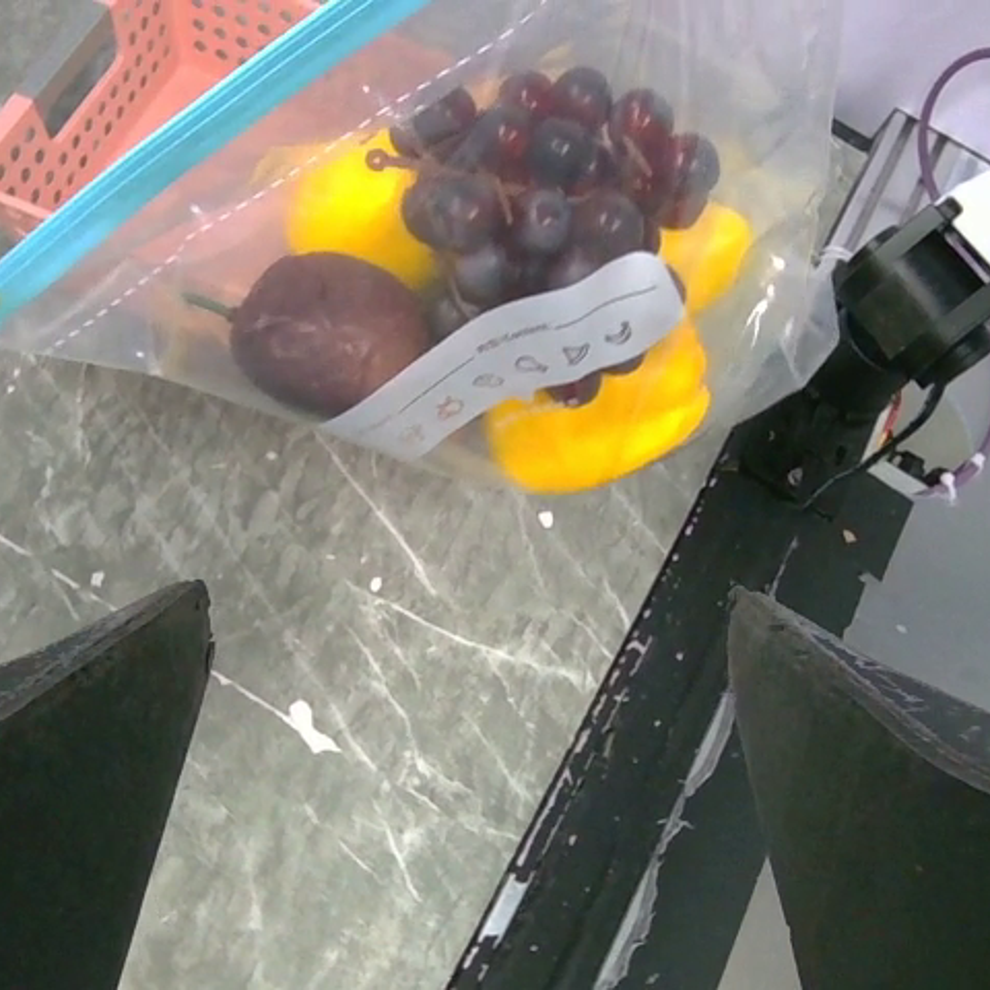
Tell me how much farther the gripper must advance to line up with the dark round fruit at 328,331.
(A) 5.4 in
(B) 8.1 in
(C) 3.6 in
(A)
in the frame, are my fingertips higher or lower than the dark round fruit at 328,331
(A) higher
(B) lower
(B)
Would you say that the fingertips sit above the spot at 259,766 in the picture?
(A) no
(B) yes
(B)
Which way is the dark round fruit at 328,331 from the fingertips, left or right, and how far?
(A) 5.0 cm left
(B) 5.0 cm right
(A)
